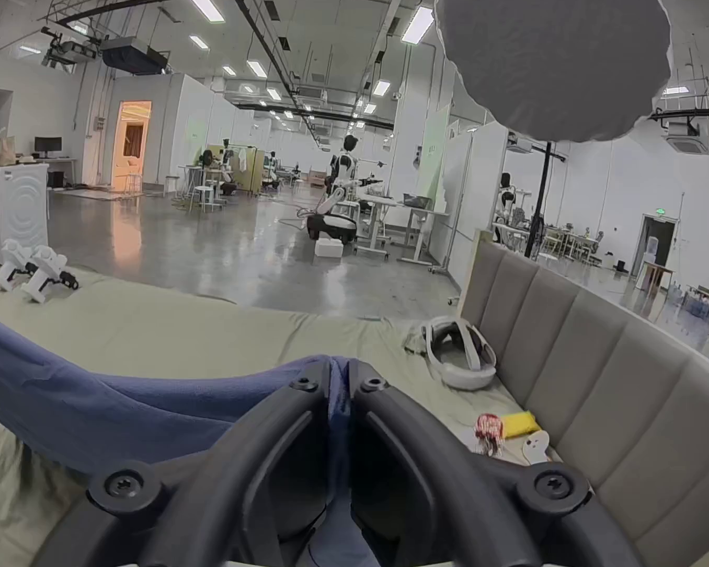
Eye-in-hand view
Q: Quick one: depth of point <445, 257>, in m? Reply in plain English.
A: Maybe 3.56 m.
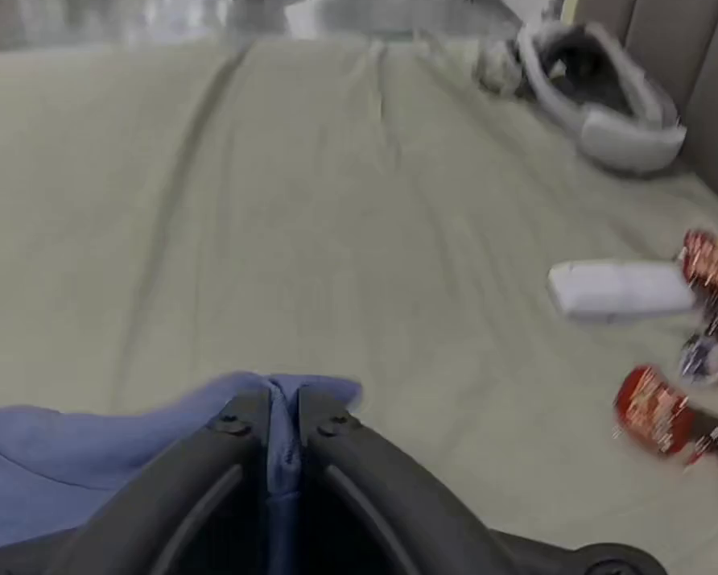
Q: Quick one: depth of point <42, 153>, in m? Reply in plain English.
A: Maybe 0.38 m.
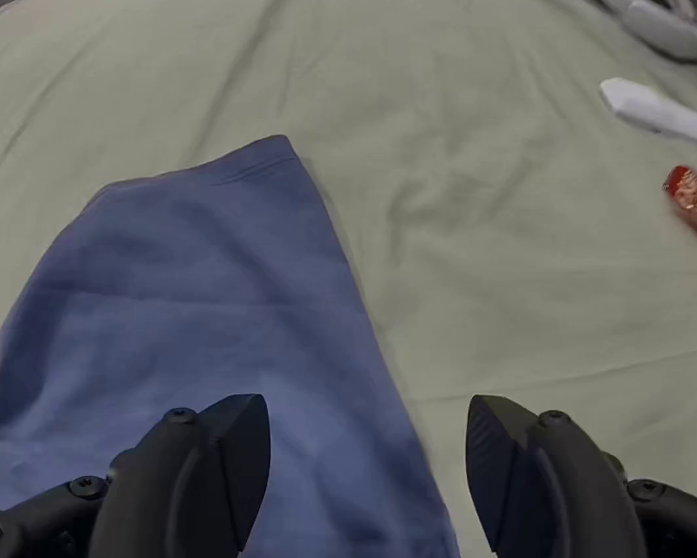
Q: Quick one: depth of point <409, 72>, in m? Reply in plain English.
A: Maybe 0.25 m.
